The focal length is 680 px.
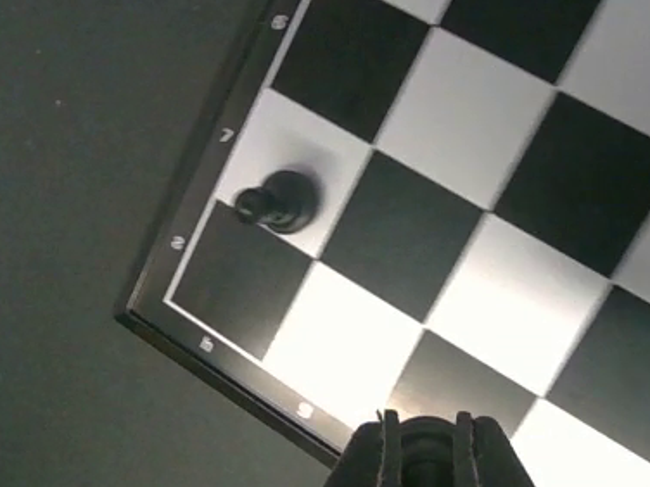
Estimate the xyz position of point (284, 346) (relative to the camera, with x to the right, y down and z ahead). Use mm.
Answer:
(-10, 26, 176)

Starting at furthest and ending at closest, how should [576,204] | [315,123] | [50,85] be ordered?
[50,85] → [315,123] → [576,204]

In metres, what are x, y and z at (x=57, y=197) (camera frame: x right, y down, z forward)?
(-0.081, -0.014, 0.217)

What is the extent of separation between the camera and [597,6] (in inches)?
5.45

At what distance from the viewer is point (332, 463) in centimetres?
17.6

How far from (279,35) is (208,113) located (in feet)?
0.091

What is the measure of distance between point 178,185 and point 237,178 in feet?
0.059

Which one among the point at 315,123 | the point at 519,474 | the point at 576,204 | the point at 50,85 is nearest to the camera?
the point at 519,474

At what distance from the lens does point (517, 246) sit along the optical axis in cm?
15.1

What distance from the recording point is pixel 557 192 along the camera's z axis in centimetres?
14.6

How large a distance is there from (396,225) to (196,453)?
0.324 feet

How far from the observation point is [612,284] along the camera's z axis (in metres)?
0.143

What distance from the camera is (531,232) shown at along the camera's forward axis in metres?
0.149

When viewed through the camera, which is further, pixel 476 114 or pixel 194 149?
pixel 194 149

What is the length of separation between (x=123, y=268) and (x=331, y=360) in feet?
0.250

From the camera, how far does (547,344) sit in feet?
0.494

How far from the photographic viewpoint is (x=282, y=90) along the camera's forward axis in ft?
0.554

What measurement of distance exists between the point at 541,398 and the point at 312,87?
0.092 meters

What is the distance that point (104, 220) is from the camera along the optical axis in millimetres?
212

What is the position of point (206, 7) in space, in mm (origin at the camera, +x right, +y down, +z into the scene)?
(-33, -66, 191)

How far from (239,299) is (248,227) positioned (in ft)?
0.063

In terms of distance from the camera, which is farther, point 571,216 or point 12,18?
point 12,18

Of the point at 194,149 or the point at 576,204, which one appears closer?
the point at 576,204
